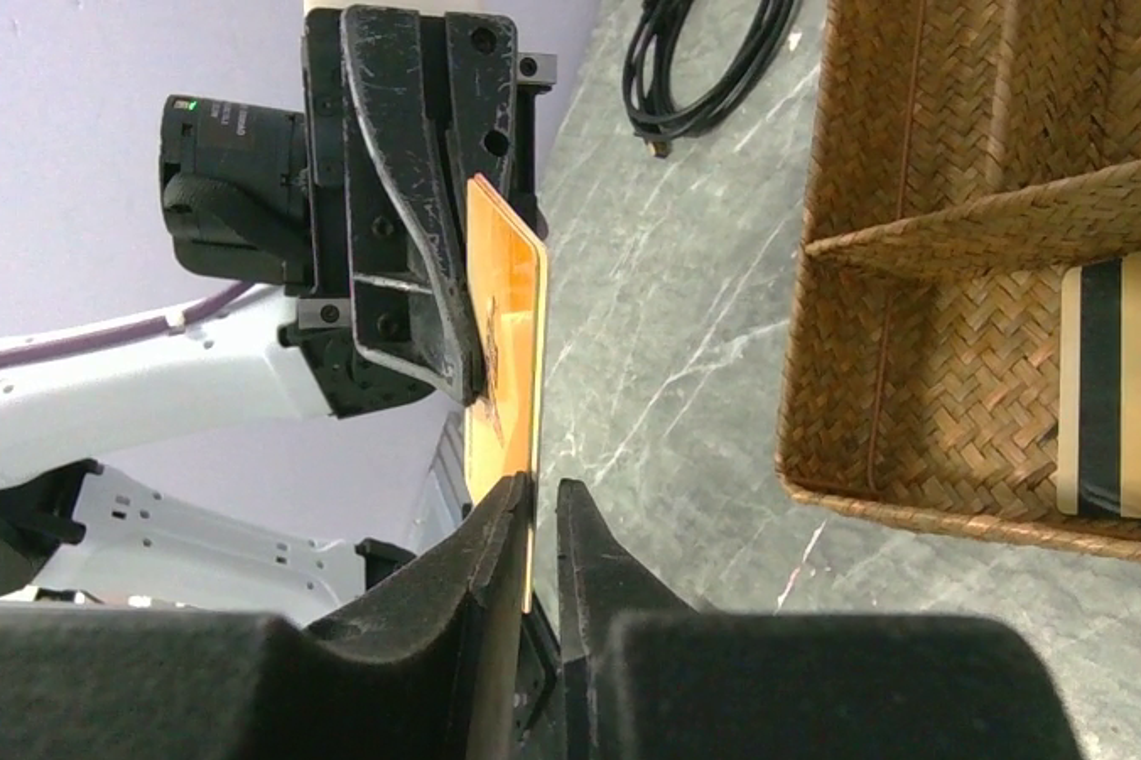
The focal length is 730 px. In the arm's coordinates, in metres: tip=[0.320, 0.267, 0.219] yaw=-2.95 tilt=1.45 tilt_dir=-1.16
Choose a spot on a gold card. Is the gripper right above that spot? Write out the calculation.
Gold card: at (503, 244)
Where the gripper would land: (1104, 590)
Gap right in the image ≈ 0.018 m, after correcting for the viewing angle (in raw pixels, the point is left of the landing spot)
Gap up in the image ≈ 0.044 m
Image right, in the arm's axes = (cos(yaw), sin(yaw)) = (cos(-2.95), sin(-2.95)) = (-0.982, -0.190)
Image up, in the arm's axes = (-sin(yaw), cos(yaw)) = (0.190, -0.982)
Move = gap right * image right + gap up * image up = 0.018 * (-0.982, -0.190) + 0.044 * (0.190, -0.982) = (-0.009, -0.047) m
Target = tip + move = (0.320, 0.267) + (-0.009, -0.047) = (0.311, 0.220) m
Length of the move = sqrt((-0.009)^2 + (-0.047)^2) = 0.048 m
Lined up (within 0.02 m)? 0.048 >= 0.02, so no
